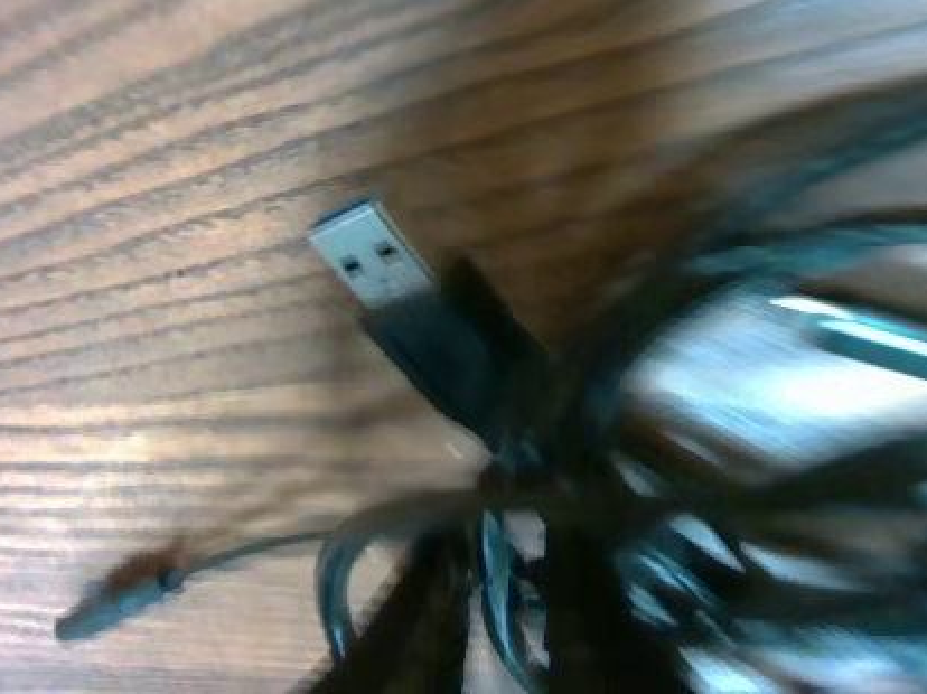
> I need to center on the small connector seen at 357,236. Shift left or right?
The answer is left.
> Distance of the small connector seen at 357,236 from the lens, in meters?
Roughly 0.116 meters from the viewpoint.
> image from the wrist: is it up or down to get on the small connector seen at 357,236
Up from the camera's view.
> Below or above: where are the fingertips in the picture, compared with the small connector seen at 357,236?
In the picture, the fingertips are below the small connector seen at 357,236.
